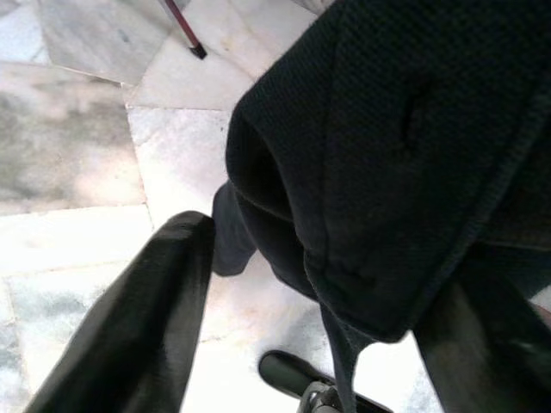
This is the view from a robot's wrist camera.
Question: please estimate depth for the point at x=57, y=44
(Unit: inches)
Answer: 29.2 in

Question: please estimate depth for the point at x=149, y=126
(Unit: inches)
Answer: 28.8 in

Question: please estimate depth for the point at x=180, y=164
(Unit: inches)
Answer: 28.5 in

Question: please estimate depth for the point at x=377, y=203
(Unit: inches)
Answer: 2.6 in

